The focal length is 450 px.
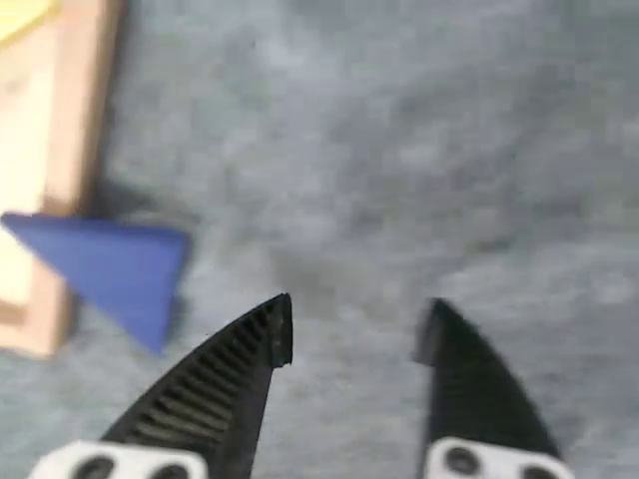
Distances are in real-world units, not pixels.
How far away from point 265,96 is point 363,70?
0.028m

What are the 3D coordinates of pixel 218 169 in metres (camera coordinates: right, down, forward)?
(-0.033, -0.021, 0.136)

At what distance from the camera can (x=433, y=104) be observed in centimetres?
12.6

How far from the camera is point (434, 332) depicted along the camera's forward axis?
4.36 inches

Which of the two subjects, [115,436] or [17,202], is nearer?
[115,436]

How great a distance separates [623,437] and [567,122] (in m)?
0.135

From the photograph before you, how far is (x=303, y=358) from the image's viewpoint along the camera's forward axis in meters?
0.167

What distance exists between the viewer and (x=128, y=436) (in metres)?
0.078

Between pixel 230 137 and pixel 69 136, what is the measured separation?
4.3 cm

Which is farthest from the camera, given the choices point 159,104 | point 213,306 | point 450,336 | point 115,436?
point 213,306

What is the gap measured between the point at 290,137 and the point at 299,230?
0.030 meters

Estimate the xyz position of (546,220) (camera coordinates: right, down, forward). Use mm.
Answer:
(68, -6, 140)

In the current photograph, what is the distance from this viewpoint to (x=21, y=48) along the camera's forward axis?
115 mm

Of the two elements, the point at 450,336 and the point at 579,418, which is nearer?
the point at 450,336

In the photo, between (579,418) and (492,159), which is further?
(579,418)

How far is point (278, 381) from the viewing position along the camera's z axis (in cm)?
17.2

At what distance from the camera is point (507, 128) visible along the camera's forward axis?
129 millimetres

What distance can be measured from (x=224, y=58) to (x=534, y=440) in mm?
114

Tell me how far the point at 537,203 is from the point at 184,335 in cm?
12.7

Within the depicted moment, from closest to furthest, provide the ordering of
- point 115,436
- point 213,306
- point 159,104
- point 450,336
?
point 115,436 → point 450,336 → point 159,104 → point 213,306

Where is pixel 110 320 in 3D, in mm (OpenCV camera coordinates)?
(-78, 29, 161)

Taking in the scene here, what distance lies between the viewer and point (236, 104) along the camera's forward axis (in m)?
0.127

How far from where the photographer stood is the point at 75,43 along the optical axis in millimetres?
113
